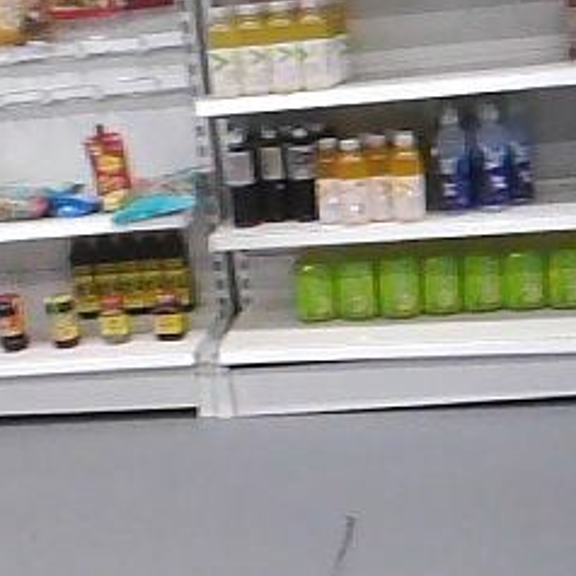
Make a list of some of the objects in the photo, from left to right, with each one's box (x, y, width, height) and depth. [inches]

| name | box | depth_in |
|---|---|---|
| small jar | [44, 293, 36, 56] | 108.3 |
| small jar | [99, 295, 32, 49] | 106.7 |
| small jar | [150, 293, 39, 48] | 105.9 |
| yellow bottle | [206, 7, 38, 90] | 94.0 |
| green bottle | [295, 254, 41, 68] | 102.8 |
| orange juice bottle | [336, 138, 34, 87] | 101.7 |
| green bottle | [378, 247, 46, 72] | 108.8 |
| orange juice bottle | [387, 131, 39, 92] | 100.8 |
| green bottle | [421, 249, 41, 66] | 107.6 |
| green bottle | [501, 244, 46, 66] | 107.0 |

